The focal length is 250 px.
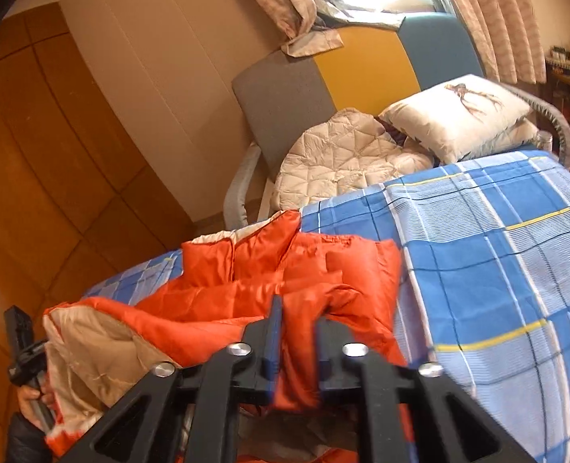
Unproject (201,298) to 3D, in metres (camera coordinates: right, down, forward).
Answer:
(-0.106, 0.083, 0.294)

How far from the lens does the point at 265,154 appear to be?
39.05 inches

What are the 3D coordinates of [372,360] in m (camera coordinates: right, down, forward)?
(0.027, 0.041, 0.068)

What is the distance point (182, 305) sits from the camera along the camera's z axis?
0.300 meters

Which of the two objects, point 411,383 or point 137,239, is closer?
point 411,383

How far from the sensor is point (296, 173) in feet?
2.494

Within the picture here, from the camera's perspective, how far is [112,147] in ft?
3.976

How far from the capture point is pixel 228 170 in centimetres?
148.7

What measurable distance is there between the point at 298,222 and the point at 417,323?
0.718ft

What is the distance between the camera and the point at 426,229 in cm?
29.5

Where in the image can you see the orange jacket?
(317, 279)

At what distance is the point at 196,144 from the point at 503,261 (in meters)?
1.543

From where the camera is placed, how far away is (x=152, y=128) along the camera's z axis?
1329 mm

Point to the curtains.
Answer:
[494,22]

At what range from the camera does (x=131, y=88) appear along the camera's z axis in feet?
3.694

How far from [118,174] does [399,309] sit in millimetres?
1591

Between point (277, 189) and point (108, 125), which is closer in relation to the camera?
point (277, 189)

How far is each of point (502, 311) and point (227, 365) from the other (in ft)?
0.857
